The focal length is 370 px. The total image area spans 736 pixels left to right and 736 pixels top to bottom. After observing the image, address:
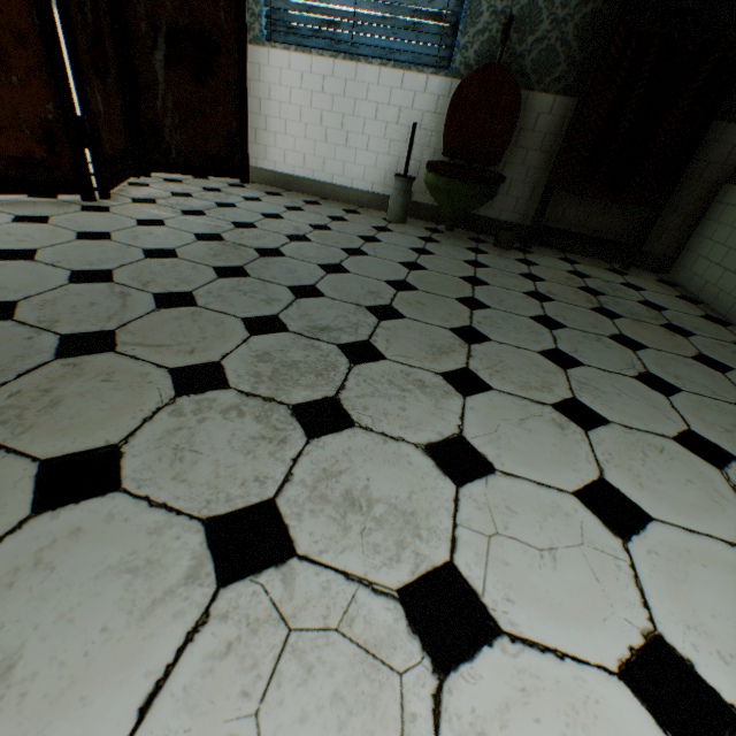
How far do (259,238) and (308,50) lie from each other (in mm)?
2214

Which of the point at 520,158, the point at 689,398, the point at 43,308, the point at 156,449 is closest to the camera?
the point at 156,449

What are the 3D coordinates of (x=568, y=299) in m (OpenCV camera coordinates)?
(1.30, -0.44, 2.38)

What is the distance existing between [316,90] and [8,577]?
410cm

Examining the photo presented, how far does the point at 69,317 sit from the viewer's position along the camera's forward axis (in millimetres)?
1311

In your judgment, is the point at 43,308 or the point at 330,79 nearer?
the point at 43,308

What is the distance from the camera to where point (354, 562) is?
2.44 feet

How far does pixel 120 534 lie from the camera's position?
72cm

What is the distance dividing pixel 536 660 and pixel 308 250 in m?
2.26

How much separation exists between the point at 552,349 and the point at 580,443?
668 millimetres

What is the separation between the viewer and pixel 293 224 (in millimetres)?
2848

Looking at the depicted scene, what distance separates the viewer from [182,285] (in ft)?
5.46

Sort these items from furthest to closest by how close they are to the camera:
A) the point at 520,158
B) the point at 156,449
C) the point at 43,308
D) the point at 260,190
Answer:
the point at 260,190 > the point at 520,158 > the point at 43,308 > the point at 156,449

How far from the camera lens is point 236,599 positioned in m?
0.66

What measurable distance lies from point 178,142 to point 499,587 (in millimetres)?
4207

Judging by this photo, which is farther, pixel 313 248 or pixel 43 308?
pixel 313 248

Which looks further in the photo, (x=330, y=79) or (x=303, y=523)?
(x=330, y=79)

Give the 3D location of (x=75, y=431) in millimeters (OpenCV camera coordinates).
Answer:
(-720, 157, 905)

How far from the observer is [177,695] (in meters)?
0.54

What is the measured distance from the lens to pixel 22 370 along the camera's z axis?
1.05 metres

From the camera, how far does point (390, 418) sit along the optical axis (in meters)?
1.13

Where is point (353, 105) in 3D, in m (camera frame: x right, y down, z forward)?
(-0.13, -2.45, 3.44)

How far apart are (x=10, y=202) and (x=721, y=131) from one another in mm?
5049
